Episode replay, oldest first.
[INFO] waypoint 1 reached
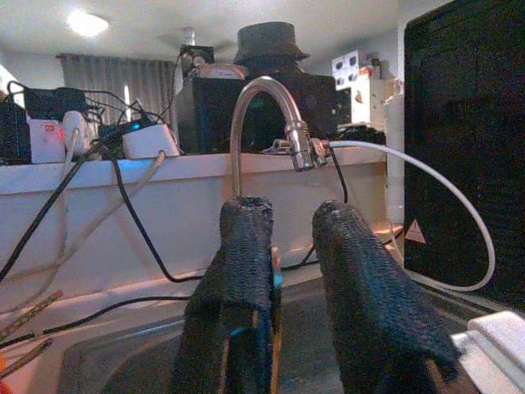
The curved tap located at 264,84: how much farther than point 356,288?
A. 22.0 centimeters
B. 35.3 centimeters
B
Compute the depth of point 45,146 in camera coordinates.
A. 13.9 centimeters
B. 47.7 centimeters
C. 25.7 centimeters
B
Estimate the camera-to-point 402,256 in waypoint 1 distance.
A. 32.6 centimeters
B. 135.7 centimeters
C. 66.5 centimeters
C
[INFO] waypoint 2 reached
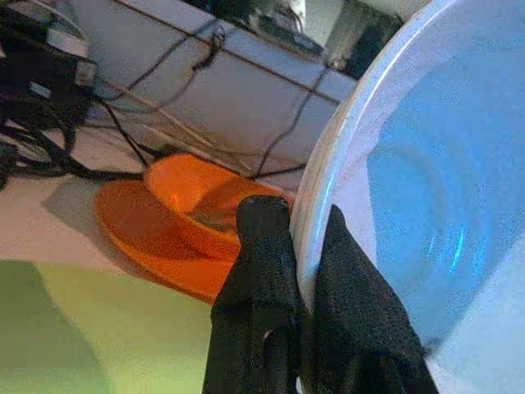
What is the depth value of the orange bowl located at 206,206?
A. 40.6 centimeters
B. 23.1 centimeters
A
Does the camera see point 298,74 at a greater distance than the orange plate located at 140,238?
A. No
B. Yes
B
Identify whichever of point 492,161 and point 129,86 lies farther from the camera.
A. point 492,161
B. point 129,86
B
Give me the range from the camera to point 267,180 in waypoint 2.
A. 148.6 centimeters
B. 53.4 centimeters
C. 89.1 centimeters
B
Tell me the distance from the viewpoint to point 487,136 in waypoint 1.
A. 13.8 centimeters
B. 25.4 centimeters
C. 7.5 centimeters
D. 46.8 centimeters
D
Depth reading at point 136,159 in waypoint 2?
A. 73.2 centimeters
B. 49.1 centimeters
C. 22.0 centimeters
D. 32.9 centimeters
B
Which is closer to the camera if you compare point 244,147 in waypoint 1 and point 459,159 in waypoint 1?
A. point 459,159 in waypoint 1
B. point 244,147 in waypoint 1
A
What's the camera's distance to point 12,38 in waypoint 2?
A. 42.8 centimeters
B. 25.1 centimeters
A
